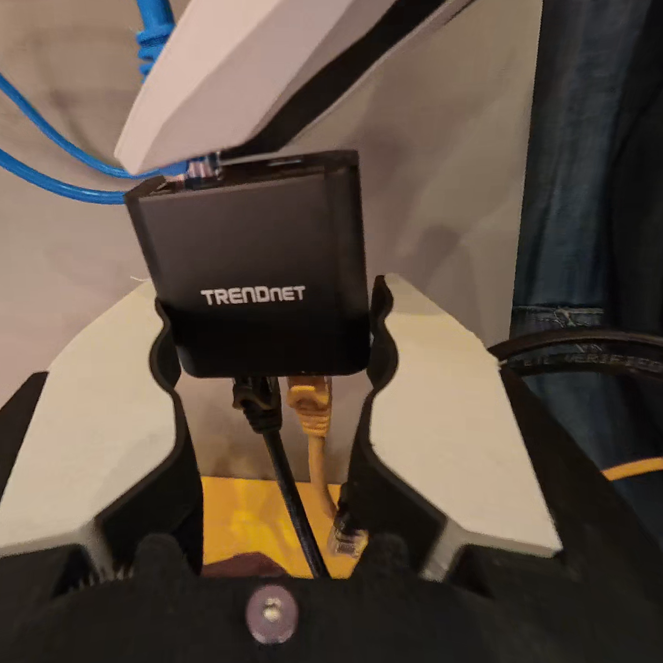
Is pixel <411, 473> more than 5 centimetres from where the picture was taken? Yes.
quick q: pixel <370, 474> farther from cam than pixel <548, 306>? No.
Is it pixel <445, 8> or pixel <435, 278> that's farther from the camera? Pixel <435, 278>.
Estimate the real-world distance between pixel <370, 474> and pixel <445, 8>. Don't use digits. Ten centimetres.
